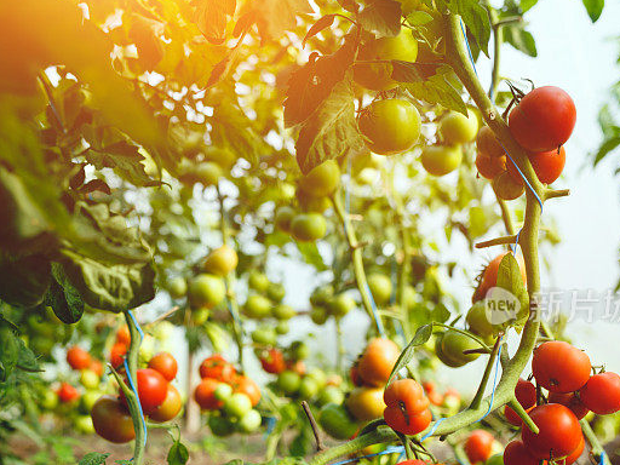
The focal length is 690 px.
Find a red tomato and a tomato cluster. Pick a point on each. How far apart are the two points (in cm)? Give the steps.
Red tomato: at (543, 119), depth ≈ 68.8 cm
Tomato cluster: at (533, 136), depth ≈ 70.2 cm
Offset across the image ≈ 1.4 cm
Depth offset = 70.2 - 68.8 = 1.4 cm
Straight-line distance = √(offset across the image² + depth offset²) = √(1.4² + 1.4²) = 2.0 cm
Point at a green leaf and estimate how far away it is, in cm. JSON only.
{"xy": [329, 128], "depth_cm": 69.8}
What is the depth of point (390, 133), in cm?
74.5
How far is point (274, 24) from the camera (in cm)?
59.9
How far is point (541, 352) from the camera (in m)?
0.72
